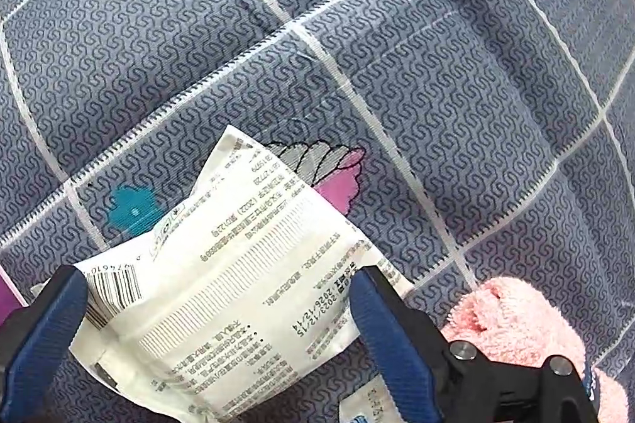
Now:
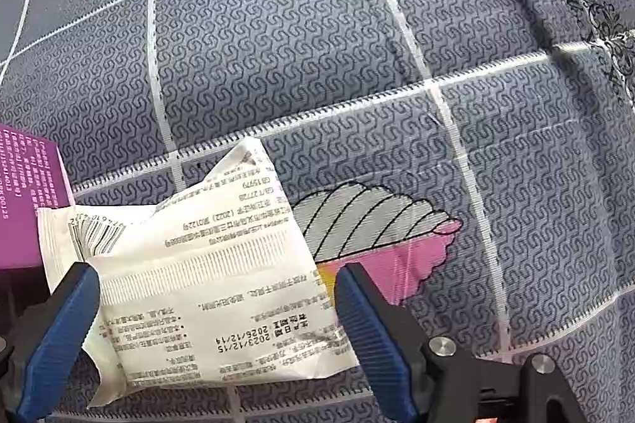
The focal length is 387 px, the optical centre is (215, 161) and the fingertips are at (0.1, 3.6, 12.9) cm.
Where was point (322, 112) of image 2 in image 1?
[192, 90]
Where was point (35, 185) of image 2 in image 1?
out of view
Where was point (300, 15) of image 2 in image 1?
[143, 4]
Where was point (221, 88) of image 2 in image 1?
[90, 103]
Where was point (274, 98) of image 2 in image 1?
[142, 94]
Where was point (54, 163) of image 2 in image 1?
out of view
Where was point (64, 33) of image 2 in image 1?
out of view
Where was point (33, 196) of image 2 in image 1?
out of view
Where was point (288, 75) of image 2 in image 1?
[148, 66]
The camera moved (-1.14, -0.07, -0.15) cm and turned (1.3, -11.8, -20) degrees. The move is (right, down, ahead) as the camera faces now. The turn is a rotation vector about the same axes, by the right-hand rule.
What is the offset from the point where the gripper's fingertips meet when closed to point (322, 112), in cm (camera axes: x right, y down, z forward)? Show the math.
Match in image 1: (192, 90)
Lens distortion: too large to triangulate
Estimated depth ≈ 13.9 cm
Right of the camera = (x − centre x) × depth / focal length = (322 − 215) × 13.9 / 387 = 3.8 cm
Down from the camera = (y − centre y) × depth / focal length = (112 − 161) × 13.9 / 387 = -1.8 cm
From the fingertips = (right, down, depth) − fingertips = (3.8, -1.8, 13.9) − (0.1, 3.6, 12.9) = (3.7, -5.4, 1.0) cm
Between the fingers? no
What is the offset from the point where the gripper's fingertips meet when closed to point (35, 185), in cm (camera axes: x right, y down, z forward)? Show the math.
Match in image 1: out of view, so can't triangulate
Estimated depth ≈ 14.5 cm
Right of the camera ≈ -7.3 cm
Down from the camera ≈ 1.0 cm
From the fingertips = (right, down, depth) − fingertips = (-7.3, 1.0, 14.5) − (0.1, 3.6, 12.9) = (-7.4, -2.6, 1.6) cm
Between the fingers? no
